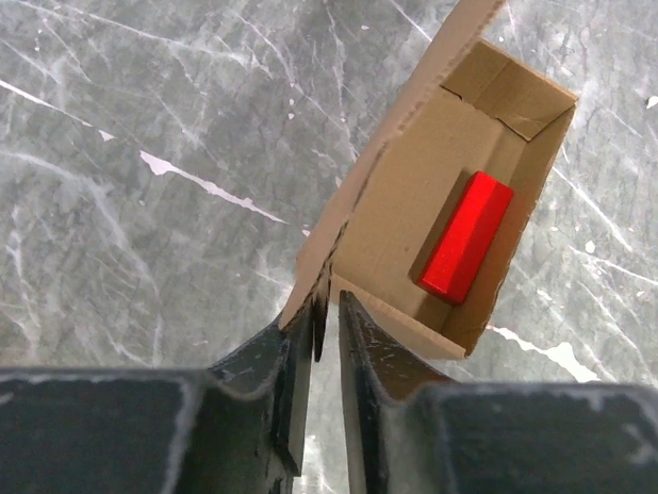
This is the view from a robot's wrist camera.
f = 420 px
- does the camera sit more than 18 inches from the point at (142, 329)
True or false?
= false
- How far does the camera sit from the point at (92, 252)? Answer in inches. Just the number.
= 9.6
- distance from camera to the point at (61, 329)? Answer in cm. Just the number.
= 23.1
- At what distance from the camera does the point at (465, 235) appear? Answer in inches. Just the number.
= 10.3
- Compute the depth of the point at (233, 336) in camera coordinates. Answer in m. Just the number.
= 0.243
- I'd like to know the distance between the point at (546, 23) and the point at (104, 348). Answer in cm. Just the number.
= 39.6
